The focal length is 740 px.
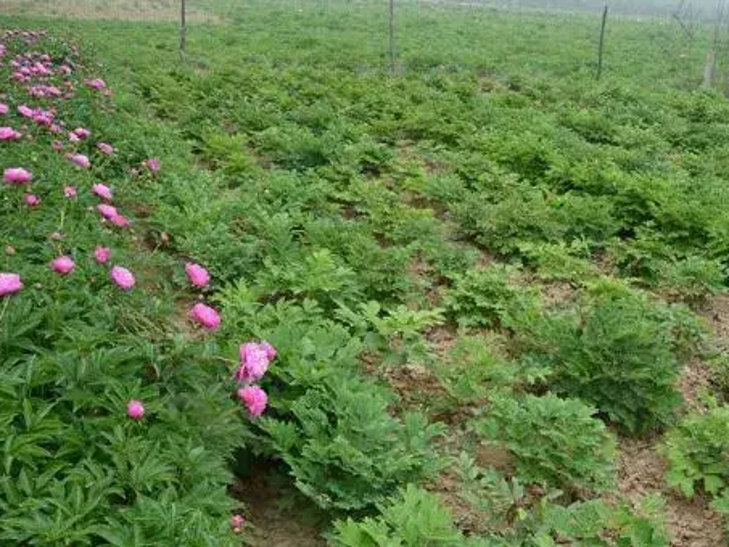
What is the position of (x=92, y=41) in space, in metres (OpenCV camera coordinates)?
(-5.73, -4.90, 15.51)

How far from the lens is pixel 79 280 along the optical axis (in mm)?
3224

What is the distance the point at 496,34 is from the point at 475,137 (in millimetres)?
17831

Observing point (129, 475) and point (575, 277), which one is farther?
point (575, 277)

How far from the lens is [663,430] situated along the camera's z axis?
4093mm

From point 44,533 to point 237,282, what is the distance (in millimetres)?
2467

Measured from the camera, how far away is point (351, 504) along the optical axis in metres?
2.89

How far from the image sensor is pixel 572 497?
346 cm

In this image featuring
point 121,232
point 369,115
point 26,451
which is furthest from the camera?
point 369,115

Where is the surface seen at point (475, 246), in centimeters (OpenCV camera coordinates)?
(93, -22, 622)

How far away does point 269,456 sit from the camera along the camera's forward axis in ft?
10.5

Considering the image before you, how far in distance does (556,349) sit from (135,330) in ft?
7.91

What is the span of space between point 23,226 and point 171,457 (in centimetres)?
190

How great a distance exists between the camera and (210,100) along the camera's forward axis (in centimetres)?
1015

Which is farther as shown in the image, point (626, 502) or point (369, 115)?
point (369, 115)

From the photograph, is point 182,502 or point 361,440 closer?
point 182,502

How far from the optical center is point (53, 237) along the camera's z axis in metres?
3.26

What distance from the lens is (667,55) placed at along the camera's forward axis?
2346cm

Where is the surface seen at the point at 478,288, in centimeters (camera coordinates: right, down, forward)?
(78, 11, 511)

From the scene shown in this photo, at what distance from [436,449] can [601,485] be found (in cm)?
77

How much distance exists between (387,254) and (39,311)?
2665mm

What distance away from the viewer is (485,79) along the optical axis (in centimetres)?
1475

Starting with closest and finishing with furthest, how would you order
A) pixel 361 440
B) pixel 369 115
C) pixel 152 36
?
pixel 361 440 → pixel 369 115 → pixel 152 36
